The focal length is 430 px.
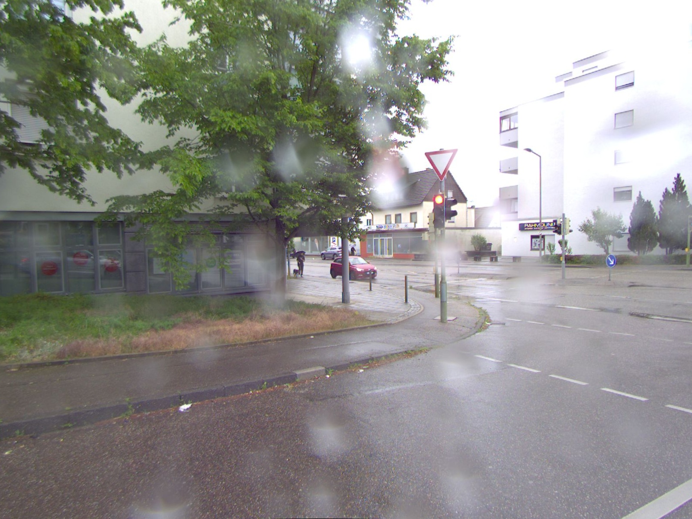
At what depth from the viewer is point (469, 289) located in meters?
19.2

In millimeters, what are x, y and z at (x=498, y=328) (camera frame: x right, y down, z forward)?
(3572, 1556, 10153)

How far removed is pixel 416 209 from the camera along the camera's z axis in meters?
51.7

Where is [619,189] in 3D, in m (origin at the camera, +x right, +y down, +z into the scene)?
(22.64, -5.61, 36.58)

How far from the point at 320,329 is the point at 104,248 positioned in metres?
6.62

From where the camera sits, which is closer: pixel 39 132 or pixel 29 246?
pixel 39 132

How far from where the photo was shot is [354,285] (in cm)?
2070

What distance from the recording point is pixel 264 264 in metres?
13.3

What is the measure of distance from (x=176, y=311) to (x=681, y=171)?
35840mm

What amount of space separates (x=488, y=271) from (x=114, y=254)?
21087 millimetres

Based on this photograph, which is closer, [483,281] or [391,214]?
[483,281]

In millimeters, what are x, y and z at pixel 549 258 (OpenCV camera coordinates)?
(15853, -50, 34015)

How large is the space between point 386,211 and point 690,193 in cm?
3145

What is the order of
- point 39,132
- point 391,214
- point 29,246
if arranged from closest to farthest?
1. point 39,132
2. point 29,246
3. point 391,214

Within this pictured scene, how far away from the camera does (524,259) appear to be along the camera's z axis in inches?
1369

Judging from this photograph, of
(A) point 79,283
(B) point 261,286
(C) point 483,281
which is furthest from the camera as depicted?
(C) point 483,281

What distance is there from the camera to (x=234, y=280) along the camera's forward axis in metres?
13.1

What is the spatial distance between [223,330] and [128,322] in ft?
4.89

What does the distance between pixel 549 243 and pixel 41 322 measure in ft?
117

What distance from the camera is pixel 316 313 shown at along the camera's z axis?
363 inches

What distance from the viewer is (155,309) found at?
339 inches

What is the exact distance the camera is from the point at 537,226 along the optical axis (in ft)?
114
